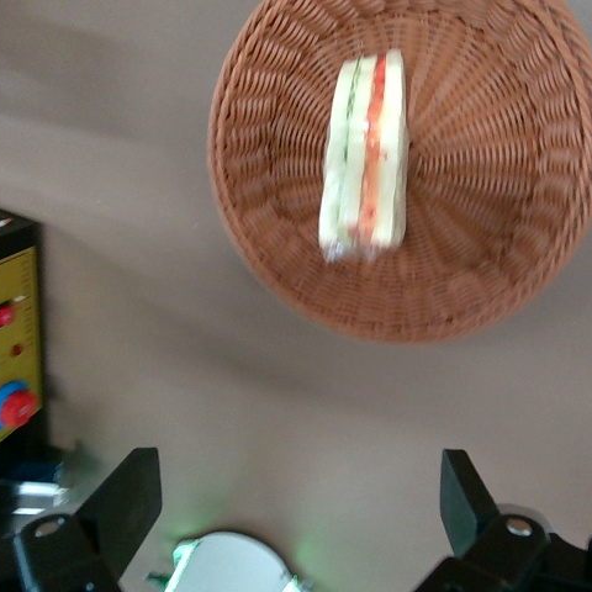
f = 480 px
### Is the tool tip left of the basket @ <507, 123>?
yes

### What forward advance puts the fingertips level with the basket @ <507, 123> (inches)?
approx. 9.1 inches

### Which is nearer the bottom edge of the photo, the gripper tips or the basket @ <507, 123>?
the gripper tips

